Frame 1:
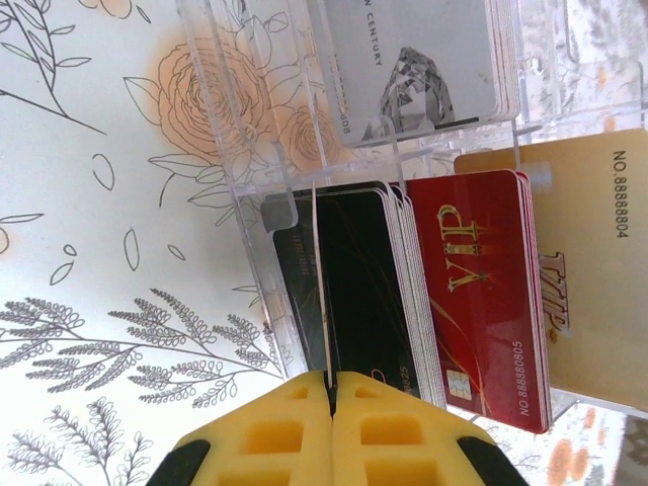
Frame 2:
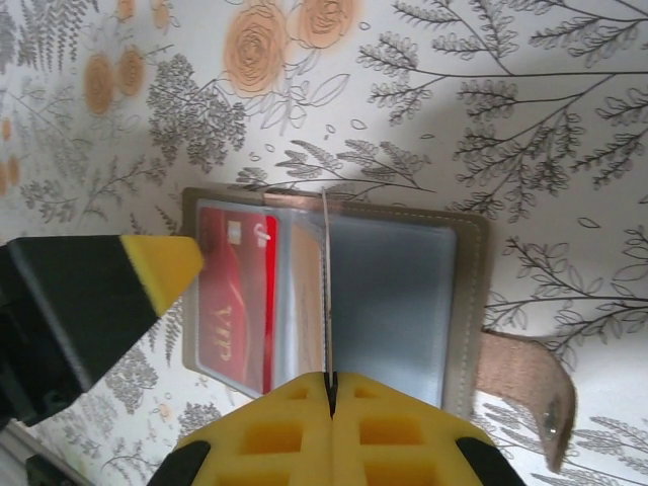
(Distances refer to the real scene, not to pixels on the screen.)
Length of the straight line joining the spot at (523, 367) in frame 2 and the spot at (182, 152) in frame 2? ~19.5cm
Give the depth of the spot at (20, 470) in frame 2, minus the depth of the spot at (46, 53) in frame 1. 32.1cm
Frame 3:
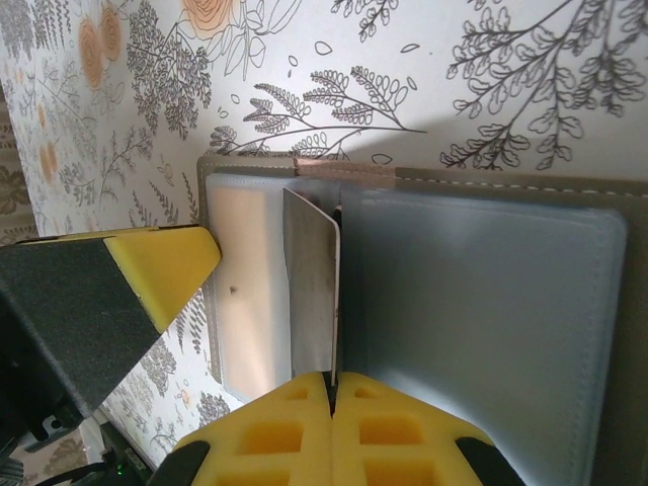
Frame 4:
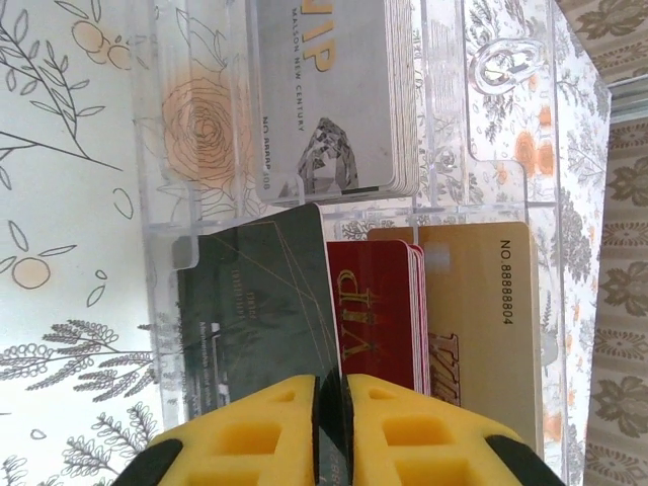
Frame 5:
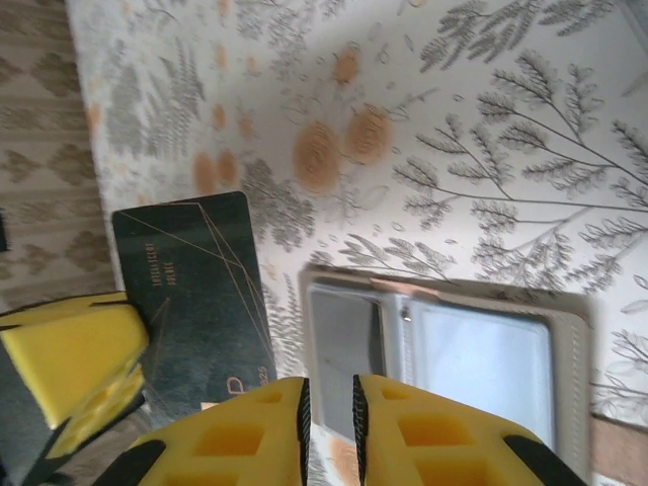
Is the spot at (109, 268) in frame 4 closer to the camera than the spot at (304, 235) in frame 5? yes
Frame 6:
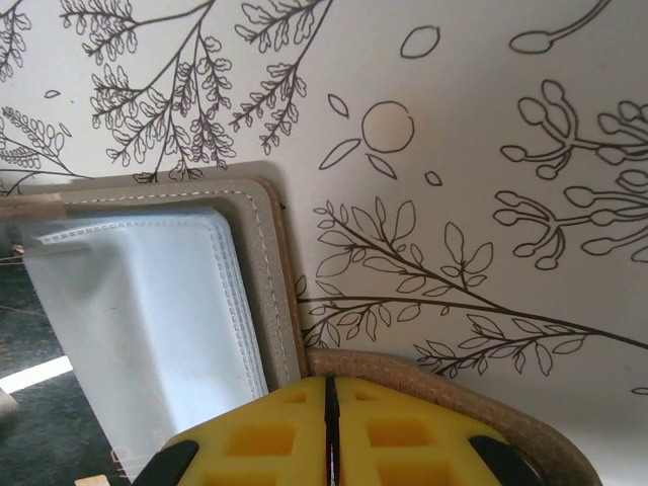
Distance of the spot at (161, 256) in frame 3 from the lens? ~13.4cm
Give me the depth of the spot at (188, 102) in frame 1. ~13.0cm
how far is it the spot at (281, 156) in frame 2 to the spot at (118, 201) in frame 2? ~14.8cm
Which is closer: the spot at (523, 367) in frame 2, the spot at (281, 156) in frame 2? the spot at (523, 367) in frame 2
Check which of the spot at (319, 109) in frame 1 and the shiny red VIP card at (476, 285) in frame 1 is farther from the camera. the spot at (319, 109) in frame 1
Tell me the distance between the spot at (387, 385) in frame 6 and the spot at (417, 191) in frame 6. ~4.2cm
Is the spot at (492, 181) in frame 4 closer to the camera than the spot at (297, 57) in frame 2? no
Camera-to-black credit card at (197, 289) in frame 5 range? ~12.6cm
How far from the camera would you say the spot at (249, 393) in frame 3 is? ~16.8cm
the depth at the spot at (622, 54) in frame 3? ~6.6cm
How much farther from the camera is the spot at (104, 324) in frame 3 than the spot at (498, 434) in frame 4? 5.9cm
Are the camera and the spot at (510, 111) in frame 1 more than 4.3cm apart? yes
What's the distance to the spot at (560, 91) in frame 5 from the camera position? ~13.5cm
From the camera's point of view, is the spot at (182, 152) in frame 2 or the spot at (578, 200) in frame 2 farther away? the spot at (182, 152) in frame 2
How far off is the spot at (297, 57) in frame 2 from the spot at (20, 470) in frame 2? ~52.7cm
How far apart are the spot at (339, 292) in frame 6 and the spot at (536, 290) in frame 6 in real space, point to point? ~3.7cm
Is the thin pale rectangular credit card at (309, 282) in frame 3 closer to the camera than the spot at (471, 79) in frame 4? yes
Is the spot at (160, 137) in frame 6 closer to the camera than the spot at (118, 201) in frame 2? yes
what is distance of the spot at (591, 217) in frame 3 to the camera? ~7.0cm
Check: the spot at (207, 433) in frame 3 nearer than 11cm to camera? yes
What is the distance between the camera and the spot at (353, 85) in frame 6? ~6.7cm
